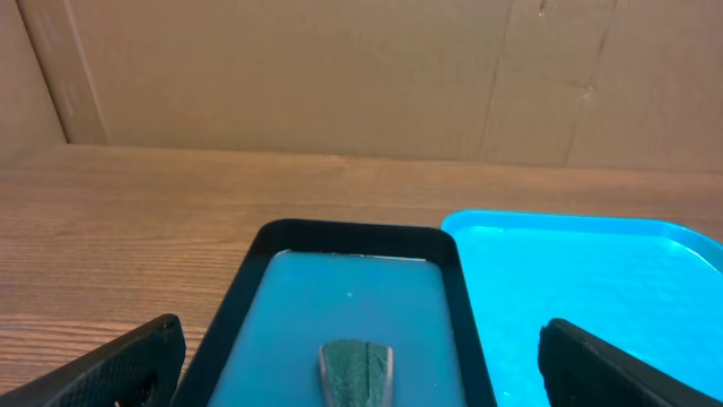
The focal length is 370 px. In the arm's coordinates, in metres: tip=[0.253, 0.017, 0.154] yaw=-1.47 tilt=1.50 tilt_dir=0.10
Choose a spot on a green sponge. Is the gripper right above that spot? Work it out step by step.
Green sponge: pixel (355, 361)
Where the gripper would land: below the picture
Gap right in the picture ≈ 0.001 m
Gap up in the picture ≈ 0.094 m
Picture right, in the arm's axes = (cos(yaw), sin(yaw)) = (cos(-1.47), sin(-1.47)) = (0.101, -0.995)
Picture up, in the arm's axes = (-sin(yaw), cos(yaw)) = (0.995, 0.101)
Move = gap right × picture right + gap up × picture up = 0.001 × (0.101, -0.995) + 0.094 × (0.995, 0.101) = (0.094, 0.008) m
New position = tip + move = (0.253, 0.017) + (0.094, 0.008) = (0.347, 0.025) m
Distance to move = √(0.094² + 0.008²) = 0.094 m
Lined up (within 0.02 m)? 0.094 ≥ 0.02, so no
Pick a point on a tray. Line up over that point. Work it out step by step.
Tray: pixel (618, 275)
Where the gripper would land: below the picture
Gap right in the picture ≈ 0.266 m
Gap up in the picture ≈ 0.218 m
Picture right, in the arm's axes = (cos(yaw), sin(yaw)) = (cos(-1.47), sin(-1.47)) = (0.101, -0.995)
Picture up, in the arm's axes = (-sin(yaw), cos(yaw)) = (0.995, 0.101)
Move = gap right × picture right + gap up × picture up = 0.266 × (0.101, -0.995) + 0.218 × (0.995, 0.101) = (0.244, -0.243) m
New position = tip + move = (0.253, 0.017) + (0.244, -0.243) = (0.497, -0.226) m
Distance to move = √(0.244² + (-0.243)²) = 0.344 m
Lined up already (within 0.02 m)? 0.344 ≥ 0.02, so no
